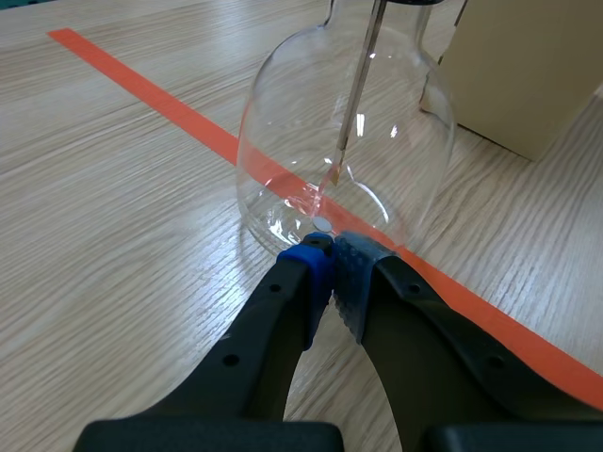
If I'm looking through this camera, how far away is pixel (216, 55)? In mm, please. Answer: 316
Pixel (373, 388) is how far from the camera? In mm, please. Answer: 148
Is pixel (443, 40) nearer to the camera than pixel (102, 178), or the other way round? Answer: pixel (102, 178)
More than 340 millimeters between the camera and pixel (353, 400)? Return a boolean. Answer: False
